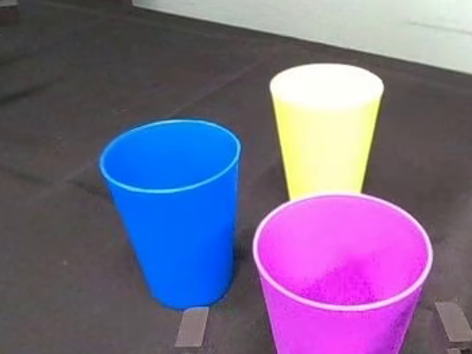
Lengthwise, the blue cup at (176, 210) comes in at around 94 millimetres.
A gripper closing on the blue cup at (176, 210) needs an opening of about 52 millimetres.
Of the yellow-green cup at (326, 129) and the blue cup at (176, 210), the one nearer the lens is the blue cup.
